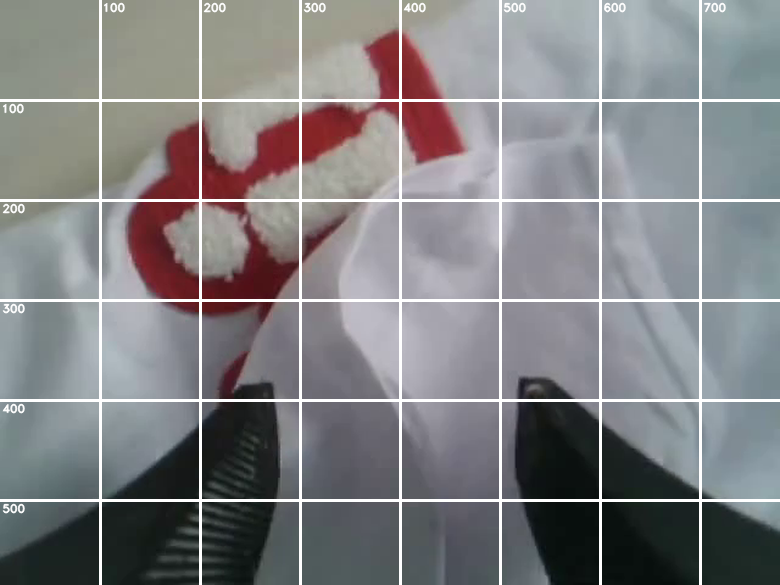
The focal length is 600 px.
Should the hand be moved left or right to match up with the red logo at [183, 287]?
left
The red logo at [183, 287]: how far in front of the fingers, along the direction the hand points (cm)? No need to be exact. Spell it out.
five centimetres
